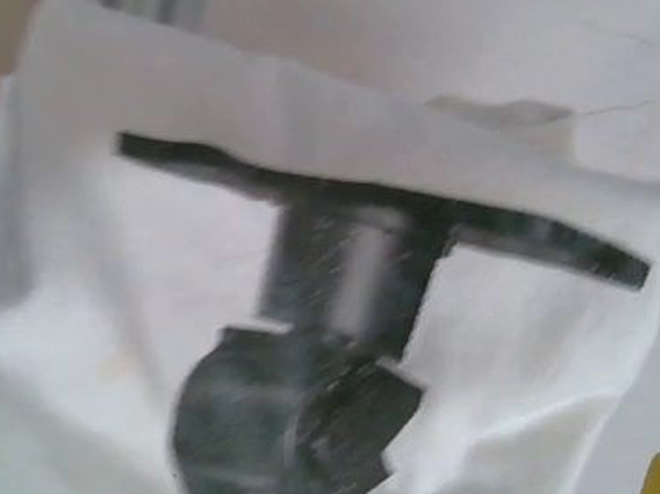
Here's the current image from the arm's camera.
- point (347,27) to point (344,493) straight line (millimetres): 217
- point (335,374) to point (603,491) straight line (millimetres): 190
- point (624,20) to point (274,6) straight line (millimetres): 158
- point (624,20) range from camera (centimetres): 32.5
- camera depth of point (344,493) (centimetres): 17.3
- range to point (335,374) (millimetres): 171
